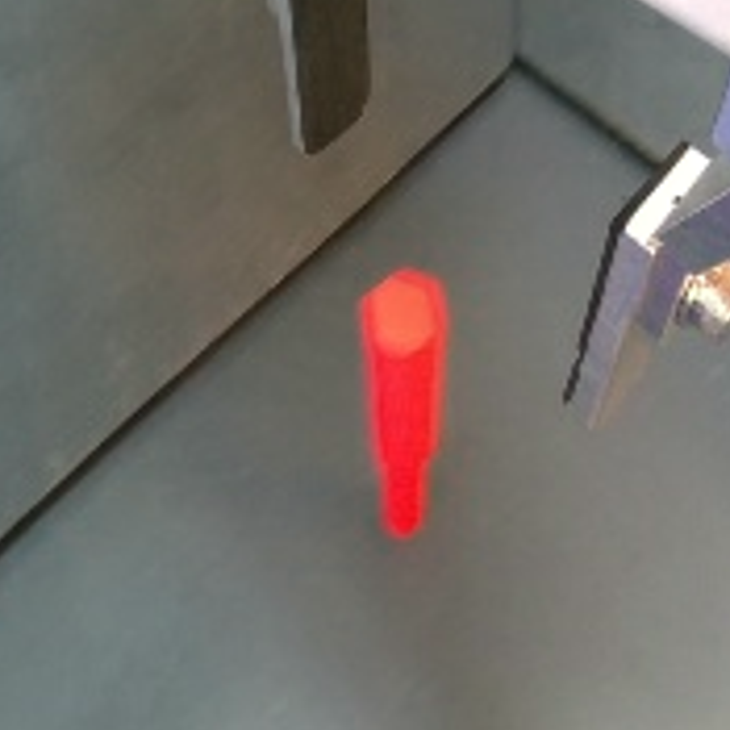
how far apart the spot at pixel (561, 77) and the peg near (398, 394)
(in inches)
10 inches.
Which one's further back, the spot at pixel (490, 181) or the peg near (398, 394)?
The spot at pixel (490, 181).
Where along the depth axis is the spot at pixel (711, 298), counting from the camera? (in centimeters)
11 centimeters.
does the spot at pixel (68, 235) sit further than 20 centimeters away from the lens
Yep.
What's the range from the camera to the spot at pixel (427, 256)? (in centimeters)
33 centimeters.
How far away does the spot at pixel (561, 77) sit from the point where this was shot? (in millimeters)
371 millimeters.
